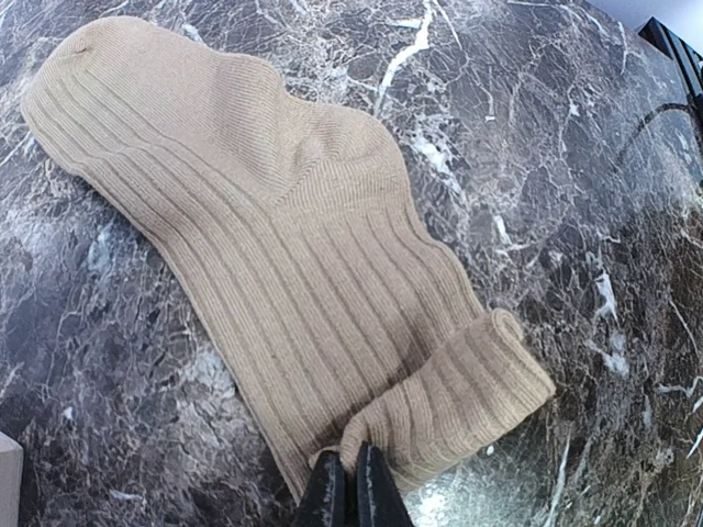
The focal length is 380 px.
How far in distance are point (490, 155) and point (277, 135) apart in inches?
3.25

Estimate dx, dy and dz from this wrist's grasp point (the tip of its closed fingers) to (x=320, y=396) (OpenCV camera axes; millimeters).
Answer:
(-9, -17, 10)

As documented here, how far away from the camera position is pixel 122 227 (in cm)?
11.3

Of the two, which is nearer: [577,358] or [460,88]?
[577,358]

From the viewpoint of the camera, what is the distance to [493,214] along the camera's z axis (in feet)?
0.427

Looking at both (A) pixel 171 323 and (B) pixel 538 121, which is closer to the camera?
(A) pixel 171 323

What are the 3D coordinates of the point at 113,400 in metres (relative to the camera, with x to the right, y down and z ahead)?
(-0.071, 0.042, 0.097)

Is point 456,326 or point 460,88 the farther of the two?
point 460,88

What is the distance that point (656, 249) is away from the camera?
0.451ft

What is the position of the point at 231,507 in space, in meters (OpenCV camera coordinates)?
(-0.033, 0.072, 0.092)

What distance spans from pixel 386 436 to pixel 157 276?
0.274 feet

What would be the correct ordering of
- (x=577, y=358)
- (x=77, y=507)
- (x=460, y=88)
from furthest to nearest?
(x=460, y=88), (x=577, y=358), (x=77, y=507)

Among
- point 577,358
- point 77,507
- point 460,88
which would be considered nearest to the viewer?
point 77,507

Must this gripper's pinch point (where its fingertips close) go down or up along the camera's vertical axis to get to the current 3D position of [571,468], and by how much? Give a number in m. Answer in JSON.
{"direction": "down", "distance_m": 0.020}

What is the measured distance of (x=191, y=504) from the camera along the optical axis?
0.091m

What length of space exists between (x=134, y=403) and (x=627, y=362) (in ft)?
0.592

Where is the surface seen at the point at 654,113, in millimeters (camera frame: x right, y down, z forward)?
(200, -97, 170)

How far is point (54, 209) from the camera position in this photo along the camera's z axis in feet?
0.367

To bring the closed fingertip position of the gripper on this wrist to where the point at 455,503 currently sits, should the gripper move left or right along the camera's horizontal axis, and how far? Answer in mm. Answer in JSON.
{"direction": "right", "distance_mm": 33}

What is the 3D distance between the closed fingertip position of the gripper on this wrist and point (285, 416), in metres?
0.023

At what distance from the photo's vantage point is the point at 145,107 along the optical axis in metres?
0.125

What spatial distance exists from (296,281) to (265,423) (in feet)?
0.140

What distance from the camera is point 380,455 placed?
0.084 metres

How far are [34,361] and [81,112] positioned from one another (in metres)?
0.100

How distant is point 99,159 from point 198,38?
73 millimetres

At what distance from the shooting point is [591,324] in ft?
0.400

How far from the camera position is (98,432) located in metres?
0.093
